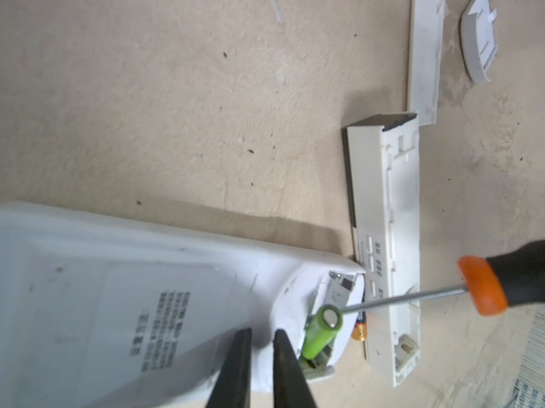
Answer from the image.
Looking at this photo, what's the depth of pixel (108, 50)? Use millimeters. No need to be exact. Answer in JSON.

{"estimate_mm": 71}

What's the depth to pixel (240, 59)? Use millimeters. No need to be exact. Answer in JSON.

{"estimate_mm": 93}

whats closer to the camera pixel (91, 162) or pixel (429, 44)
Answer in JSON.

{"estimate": "pixel (91, 162)"}

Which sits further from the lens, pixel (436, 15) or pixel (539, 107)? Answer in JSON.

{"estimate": "pixel (539, 107)"}

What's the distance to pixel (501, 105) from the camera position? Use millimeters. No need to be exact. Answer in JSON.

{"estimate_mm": 236}

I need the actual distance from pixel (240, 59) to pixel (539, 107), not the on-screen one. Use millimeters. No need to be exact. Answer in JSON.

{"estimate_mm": 366}

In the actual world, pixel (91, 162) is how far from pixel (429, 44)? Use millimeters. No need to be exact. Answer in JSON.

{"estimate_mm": 182}

